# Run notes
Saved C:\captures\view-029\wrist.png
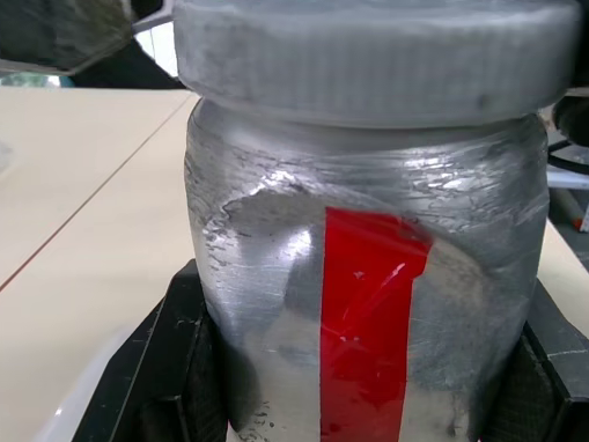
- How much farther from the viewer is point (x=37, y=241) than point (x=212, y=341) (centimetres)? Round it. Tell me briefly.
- Estimated 23 centimetres.
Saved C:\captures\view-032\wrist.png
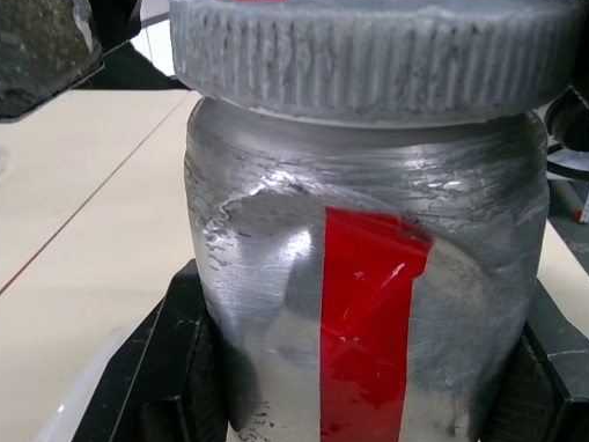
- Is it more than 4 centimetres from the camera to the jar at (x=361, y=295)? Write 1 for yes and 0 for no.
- 1
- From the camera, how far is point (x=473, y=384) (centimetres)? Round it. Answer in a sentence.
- That's 6 centimetres.
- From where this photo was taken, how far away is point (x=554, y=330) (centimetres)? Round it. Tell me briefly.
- 6 centimetres.
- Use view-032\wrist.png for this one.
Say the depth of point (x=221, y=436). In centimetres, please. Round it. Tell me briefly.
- Estimated at 7 centimetres.
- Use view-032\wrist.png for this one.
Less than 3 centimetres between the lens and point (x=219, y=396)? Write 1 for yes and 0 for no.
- 0
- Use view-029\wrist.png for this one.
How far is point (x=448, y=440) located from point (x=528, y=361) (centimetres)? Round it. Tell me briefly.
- Roughly 2 centimetres.
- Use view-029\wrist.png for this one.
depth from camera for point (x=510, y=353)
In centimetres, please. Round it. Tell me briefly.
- Close to 6 centimetres.
